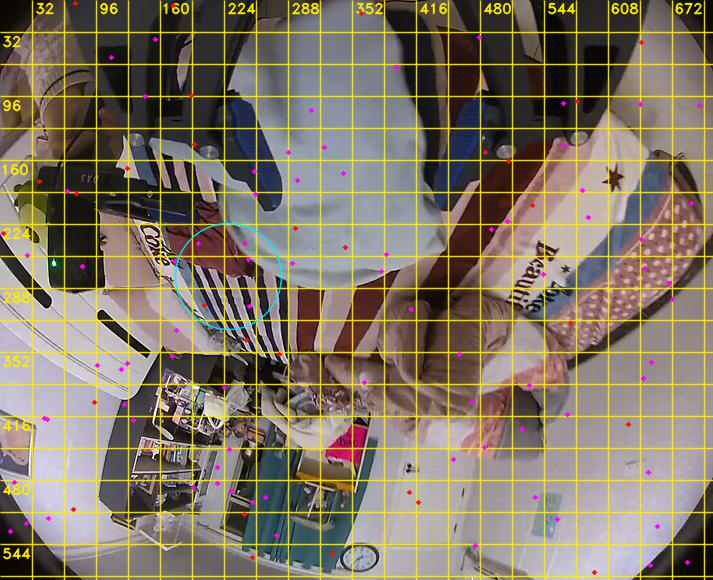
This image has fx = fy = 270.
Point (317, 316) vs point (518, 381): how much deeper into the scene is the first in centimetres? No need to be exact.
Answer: about 19 centimetres
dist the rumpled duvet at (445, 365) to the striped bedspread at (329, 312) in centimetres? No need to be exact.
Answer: about 44 centimetres
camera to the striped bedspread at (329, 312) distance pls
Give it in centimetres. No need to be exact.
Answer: about 81 centimetres
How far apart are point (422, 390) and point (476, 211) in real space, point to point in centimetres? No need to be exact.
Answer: about 32 centimetres
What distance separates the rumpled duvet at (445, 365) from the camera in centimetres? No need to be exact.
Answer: about 44 centimetres
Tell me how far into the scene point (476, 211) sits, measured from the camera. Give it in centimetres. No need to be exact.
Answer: about 41 centimetres
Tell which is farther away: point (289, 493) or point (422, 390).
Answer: point (289, 493)
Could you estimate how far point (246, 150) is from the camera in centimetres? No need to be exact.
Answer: about 8 centimetres
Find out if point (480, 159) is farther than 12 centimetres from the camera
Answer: no
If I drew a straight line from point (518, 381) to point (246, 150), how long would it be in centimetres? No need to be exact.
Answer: about 85 centimetres
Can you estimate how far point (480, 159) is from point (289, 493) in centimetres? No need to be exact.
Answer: about 312 centimetres
